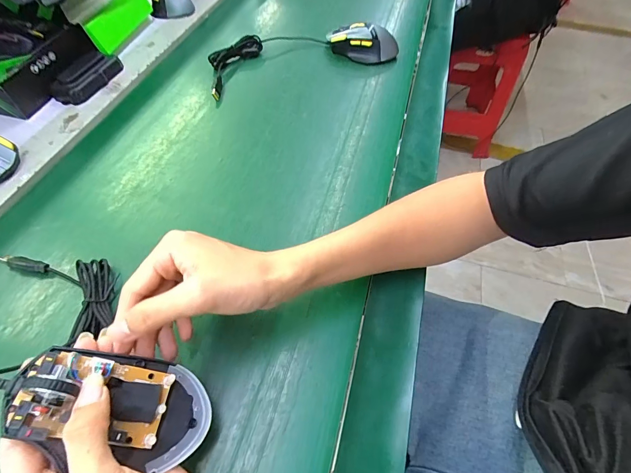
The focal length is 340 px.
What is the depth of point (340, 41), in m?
0.544
